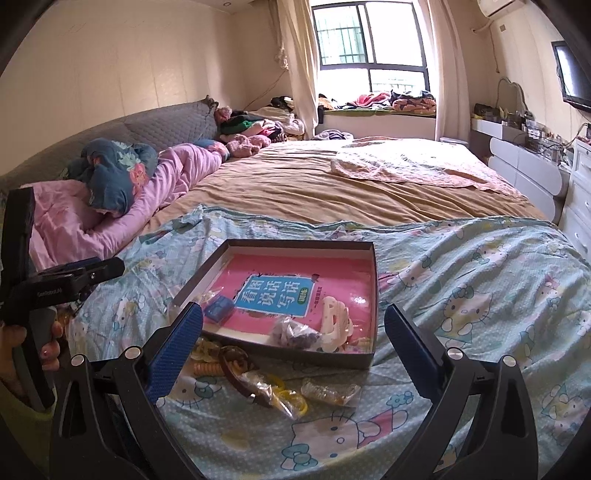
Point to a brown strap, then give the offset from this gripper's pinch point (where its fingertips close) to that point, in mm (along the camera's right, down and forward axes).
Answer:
(232, 376), offset (-70, 114, 88)

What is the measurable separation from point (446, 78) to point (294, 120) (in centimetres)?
188.0

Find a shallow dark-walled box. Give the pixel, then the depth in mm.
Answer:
[299, 244], 430 mm

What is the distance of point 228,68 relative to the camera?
2.166 metres

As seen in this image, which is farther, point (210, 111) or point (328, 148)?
point (210, 111)

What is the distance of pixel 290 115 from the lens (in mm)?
2199

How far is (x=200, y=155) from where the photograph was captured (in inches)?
42.98

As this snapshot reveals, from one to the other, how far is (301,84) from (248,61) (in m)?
0.957

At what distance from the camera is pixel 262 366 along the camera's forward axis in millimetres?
252

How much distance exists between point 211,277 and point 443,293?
0.406 metres

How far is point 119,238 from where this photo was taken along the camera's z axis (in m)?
0.564

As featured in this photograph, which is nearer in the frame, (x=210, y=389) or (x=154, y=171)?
(x=210, y=389)

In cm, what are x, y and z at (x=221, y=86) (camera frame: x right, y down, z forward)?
(-86.1, -186.5, 214.2)

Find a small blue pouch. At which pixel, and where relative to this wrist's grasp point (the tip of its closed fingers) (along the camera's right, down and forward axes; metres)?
(220, 308), offset (-0.109, 0.061, 0.185)

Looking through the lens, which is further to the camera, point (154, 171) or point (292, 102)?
point (292, 102)

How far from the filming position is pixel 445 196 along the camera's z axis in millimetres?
559

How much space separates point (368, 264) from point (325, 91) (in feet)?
10.701

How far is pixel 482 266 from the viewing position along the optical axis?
296mm

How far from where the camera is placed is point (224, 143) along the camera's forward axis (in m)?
1.906

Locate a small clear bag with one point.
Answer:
(331, 392)

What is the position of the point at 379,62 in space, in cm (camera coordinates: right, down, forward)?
(123.9, -260.2, 232.8)
